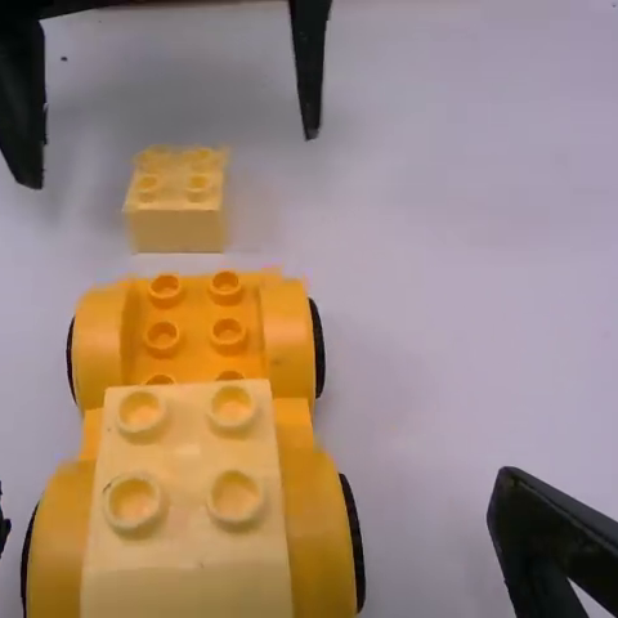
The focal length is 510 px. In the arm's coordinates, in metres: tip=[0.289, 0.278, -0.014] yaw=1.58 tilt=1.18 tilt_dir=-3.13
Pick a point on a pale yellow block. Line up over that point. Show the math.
Pale yellow block: at (187, 543)
Going straight down, the gripper lands at: (245, 499)
Offset right in the image ≈ -0.009 m
Offset up in the image ≈ -0.012 m
Image right, in the arm's axes = (cos(yaw), sin(yaw)) = (cos(1.58), sin(1.58)) = (-0.009, 1.000)
Image up, in the arm's axes = (-sin(yaw), cos(yaw)) = (-1.000, -0.009)
Move = offset right · image right + offset up · image up = -0.009 · (-0.009, 1.000) + (-0.012) · (-1.000, -0.009) = (0.012, -0.009) m
New position = tip + move = (0.289, 0.278) + (0.012, -0.009) = (0.301, 0.269) m
Length of the move = √(0.012² + (-0.009)²) = 0.015 m
Lined up before the move (within 0.02 m)? 0.015 < 0.02, so yes
